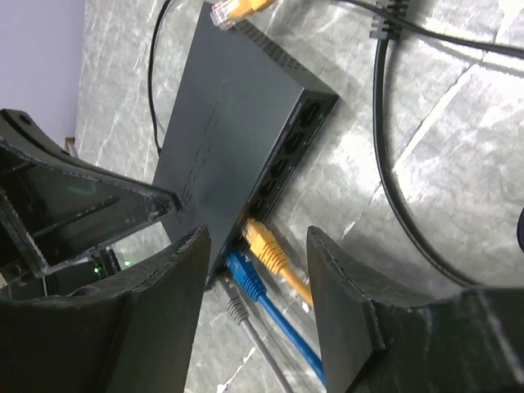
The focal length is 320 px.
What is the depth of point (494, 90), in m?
0.107
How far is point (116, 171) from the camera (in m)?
0.411
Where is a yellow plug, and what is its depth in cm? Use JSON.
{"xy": [264, 246], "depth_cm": 17.7}
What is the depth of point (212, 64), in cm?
18.3
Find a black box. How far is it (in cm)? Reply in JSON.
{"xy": [250, 110], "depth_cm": 16.2}
